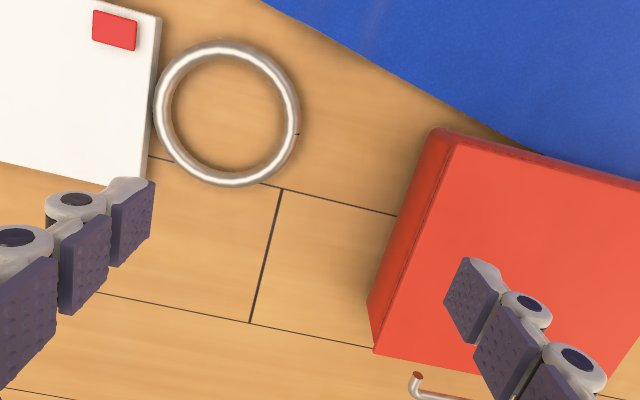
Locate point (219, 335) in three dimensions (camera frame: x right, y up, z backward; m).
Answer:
(-0.089, -0.120, -0.348)

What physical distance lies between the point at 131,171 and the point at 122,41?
86 millimetres

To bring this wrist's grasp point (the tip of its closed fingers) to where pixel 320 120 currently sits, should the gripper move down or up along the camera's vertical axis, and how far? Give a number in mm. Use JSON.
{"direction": "up", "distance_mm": 74}

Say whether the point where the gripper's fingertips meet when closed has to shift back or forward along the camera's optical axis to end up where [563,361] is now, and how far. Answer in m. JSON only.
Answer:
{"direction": "back", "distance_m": 0.047}

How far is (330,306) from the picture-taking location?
0.338 meters

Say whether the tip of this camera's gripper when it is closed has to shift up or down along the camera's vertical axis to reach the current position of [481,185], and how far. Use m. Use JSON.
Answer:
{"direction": "up", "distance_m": 0.026}

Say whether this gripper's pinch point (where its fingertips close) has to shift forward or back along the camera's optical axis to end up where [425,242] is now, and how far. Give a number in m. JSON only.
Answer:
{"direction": "forward", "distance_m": 0.099}

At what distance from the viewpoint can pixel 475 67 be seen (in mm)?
262

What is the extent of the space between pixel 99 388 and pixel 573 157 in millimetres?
453

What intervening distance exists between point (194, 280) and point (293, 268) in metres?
0.083

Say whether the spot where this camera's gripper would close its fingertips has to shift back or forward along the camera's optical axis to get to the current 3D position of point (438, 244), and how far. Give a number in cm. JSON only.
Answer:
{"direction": "forward", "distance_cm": 10.0}

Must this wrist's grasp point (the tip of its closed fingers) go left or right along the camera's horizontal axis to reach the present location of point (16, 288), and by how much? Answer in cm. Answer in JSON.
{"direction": "left", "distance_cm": 5.5}

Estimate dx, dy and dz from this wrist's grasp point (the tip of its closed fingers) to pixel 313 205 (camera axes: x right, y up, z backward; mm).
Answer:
(-1, 13, -154)

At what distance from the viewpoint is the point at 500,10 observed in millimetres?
250

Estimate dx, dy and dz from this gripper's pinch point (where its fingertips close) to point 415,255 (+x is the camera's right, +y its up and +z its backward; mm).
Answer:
(65, -18, -102)

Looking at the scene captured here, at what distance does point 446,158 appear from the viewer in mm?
236

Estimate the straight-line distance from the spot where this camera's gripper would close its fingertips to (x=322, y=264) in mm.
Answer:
177

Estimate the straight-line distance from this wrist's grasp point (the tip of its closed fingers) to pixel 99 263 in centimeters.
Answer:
7.0

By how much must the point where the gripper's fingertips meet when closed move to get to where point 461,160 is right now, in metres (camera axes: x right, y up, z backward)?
(0.087, 0.040, -0.079)

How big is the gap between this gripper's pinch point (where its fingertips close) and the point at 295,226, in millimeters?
161
